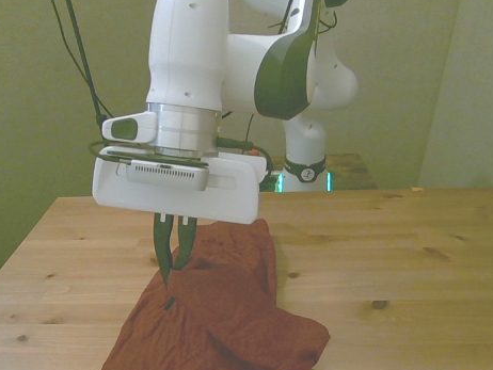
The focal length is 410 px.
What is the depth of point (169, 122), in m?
0.44
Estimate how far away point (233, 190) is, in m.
0.48
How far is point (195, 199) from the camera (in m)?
0.49
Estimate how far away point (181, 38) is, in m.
0.42
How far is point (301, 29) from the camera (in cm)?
51.0
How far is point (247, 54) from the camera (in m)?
0.48
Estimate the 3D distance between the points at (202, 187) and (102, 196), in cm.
12.1
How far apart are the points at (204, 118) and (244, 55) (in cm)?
10.0
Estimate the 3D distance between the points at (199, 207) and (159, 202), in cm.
4.8
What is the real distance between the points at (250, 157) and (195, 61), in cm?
12.1
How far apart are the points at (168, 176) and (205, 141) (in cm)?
6.4
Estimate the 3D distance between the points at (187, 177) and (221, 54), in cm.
14.0
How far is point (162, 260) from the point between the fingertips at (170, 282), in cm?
3.5
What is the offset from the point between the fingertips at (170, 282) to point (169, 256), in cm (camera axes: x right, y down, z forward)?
0.2, -3.5, -1.8
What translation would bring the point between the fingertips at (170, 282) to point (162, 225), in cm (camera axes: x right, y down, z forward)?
-0.4, -7.3, -3.0
